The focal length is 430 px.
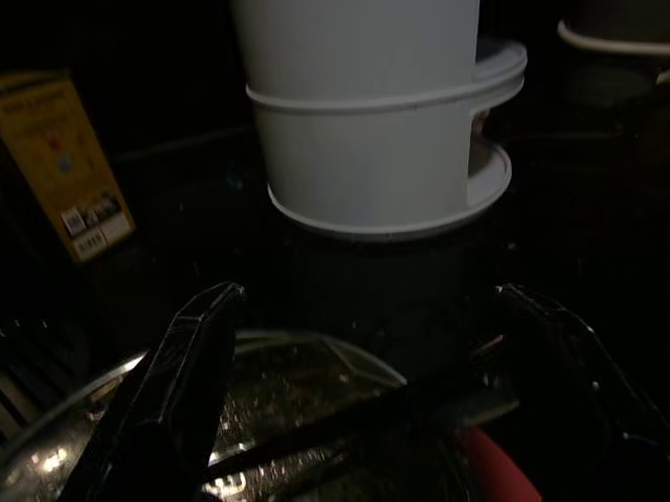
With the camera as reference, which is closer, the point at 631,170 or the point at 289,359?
the point at 289,359

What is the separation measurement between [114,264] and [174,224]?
70 mm

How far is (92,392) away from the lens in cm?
20.5

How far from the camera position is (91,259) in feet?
1.219

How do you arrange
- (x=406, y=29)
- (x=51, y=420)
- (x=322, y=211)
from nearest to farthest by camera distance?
(x=51, y=420) → (x=406, y=29) → (x=322, y=211)

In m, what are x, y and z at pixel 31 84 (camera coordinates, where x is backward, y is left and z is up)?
(-0.314, 0.225, 0.118)

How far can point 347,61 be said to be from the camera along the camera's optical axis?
0.920 ft

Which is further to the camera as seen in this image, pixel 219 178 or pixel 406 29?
pixel 219 178

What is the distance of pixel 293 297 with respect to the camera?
0.300 meters

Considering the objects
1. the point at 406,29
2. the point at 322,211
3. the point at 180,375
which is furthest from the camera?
the point at 322,211

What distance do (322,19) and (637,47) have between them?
17.41 inches

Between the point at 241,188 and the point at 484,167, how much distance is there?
0.249 metres

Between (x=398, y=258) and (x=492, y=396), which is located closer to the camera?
(x=492, y=396)

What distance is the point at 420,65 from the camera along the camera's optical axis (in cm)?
28.0

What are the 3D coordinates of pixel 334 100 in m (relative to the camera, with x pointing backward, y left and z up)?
(-0.295, 0.003, 0.100)

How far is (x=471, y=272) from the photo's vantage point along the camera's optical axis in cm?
30.0

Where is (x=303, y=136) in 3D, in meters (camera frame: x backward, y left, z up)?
(-0.322, 0.027, 0.082)

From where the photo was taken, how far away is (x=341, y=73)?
28.5 cm

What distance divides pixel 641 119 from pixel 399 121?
1.241 ft

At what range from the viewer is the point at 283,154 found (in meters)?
0.346

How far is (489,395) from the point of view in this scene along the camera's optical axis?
0.101 m

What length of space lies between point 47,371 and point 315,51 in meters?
0.256

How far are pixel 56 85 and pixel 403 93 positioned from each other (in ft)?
0.857
